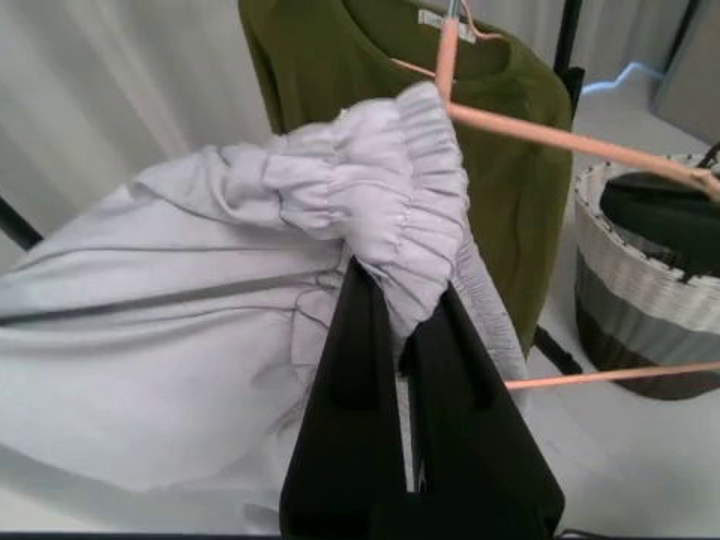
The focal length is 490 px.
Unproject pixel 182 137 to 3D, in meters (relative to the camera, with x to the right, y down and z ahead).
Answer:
(-0.424, -0.317, 1.146)

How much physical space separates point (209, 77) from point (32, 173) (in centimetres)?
45.0

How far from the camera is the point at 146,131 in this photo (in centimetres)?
112.0

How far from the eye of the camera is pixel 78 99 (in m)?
1.001

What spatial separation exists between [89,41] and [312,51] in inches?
25.29

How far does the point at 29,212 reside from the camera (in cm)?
109.4

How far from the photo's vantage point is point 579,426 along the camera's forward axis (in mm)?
1156

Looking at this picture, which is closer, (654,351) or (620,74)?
(654,351)

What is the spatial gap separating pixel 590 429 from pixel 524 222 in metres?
0.797

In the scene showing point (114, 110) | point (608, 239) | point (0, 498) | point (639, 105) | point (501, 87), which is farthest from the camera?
point (639, 105)

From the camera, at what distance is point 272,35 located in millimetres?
550

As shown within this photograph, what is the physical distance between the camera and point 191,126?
1.146 m

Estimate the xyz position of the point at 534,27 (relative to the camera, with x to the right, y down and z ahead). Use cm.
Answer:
(50.8, -70.5, 141.7)

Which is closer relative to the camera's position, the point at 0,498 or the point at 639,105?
the point at 0,498

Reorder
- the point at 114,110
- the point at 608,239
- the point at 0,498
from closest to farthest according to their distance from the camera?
the point at 608,239 < the point at 114,110 < the point at 0,498

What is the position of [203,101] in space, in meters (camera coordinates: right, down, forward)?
(-0.367, -0.395, 1.126)

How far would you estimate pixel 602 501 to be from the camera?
1.054m

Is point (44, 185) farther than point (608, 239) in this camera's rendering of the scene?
Yes

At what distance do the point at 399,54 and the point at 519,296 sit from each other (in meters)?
0.357

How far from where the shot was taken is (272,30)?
1.787 feet

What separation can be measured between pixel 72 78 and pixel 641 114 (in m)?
1.772

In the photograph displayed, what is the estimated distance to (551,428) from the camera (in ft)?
3.821

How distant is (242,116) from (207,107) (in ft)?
0.303
